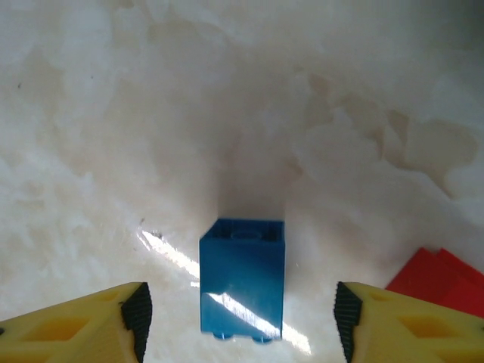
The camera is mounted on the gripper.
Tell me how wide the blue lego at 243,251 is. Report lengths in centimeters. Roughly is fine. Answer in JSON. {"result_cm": 3}
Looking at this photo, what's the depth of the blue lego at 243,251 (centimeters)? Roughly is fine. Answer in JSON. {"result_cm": 11}
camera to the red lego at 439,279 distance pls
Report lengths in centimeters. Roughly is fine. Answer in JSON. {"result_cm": 11}
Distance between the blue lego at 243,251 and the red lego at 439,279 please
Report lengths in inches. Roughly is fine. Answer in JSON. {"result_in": 3}
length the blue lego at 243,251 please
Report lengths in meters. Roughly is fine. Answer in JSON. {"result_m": 0.05}
